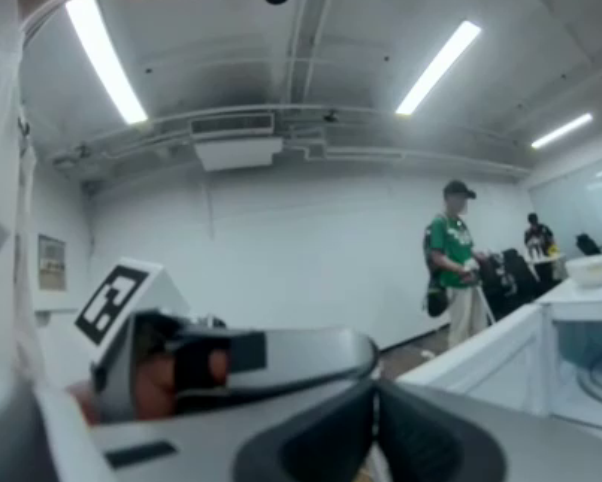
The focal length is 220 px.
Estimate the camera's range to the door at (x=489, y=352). 19cm
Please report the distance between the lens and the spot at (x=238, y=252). 297cm
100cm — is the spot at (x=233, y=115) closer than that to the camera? no
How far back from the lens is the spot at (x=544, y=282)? 180cm
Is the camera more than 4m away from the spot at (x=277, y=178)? no
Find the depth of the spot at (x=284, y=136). 284cm
